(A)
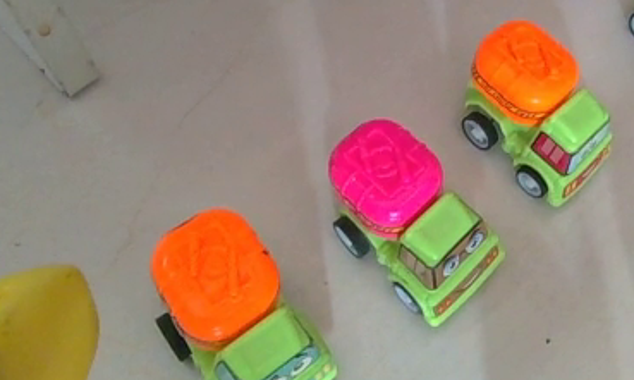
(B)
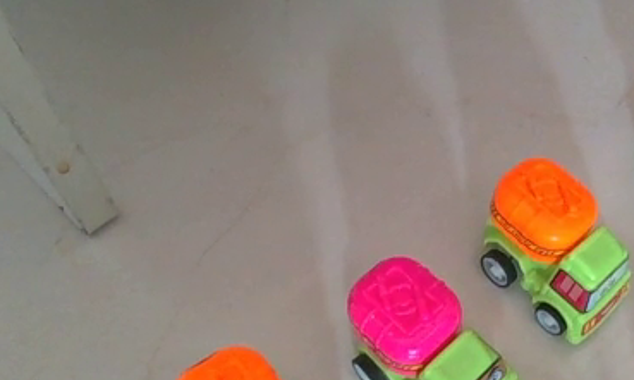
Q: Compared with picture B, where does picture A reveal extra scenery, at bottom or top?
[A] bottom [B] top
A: [A]
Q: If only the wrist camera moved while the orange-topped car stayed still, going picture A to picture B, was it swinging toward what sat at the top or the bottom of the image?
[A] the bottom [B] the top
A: [B]
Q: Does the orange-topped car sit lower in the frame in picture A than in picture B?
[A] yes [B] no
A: [B]
